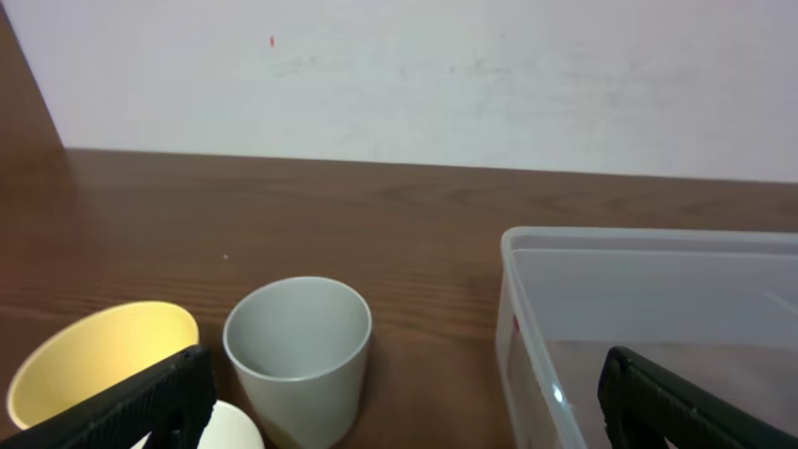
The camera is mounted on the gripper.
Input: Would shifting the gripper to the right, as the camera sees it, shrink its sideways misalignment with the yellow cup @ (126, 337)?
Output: No
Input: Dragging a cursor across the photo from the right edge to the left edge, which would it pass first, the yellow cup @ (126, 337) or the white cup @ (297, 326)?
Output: The white cup
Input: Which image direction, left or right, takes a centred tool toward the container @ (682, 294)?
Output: Right
